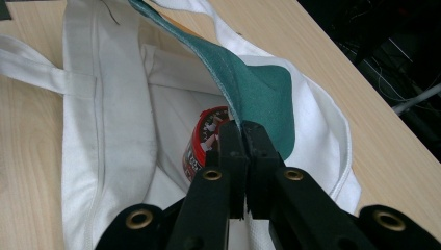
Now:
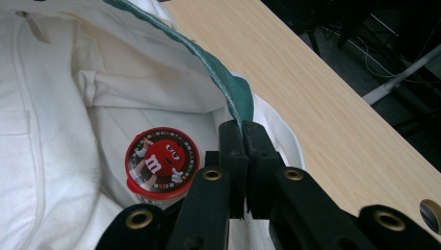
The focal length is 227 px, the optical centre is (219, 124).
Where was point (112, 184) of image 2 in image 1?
[163, 159]
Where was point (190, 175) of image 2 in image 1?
hidden
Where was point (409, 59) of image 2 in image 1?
[420, 86]
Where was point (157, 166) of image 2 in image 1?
hidden
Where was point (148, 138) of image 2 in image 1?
[216, 114]
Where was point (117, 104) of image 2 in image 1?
[168, 83]
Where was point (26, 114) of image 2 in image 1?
[92, 77]
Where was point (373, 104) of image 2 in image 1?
hidden
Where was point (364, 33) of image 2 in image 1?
[379, 55]
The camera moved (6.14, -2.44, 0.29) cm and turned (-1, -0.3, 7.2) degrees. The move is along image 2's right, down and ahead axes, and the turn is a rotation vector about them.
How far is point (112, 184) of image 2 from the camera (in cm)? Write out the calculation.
Same point in image 1: (163, 159)
Lens distortion: small
Corrected for the turn = (163, 159) rotated by (1, 0.3, -7.2) degrees = (169, 162)
Parallax in x = 169 - 112 = 57 px
Pixels from centre = 169 - 219 = -50 px
Depth = (focal length · move right - pixels from centre · move ahead) / parallax = (227 · 6.14 - (-50) · 0.29) / 57 = (1393.78 - (-14.5)) / 57 = 1408.28 / 57 = 24.7 cm
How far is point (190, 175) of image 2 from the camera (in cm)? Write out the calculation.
Same point in image 1: hidden, so can't triangulate
Depth by eye ≈ 19.5 cm
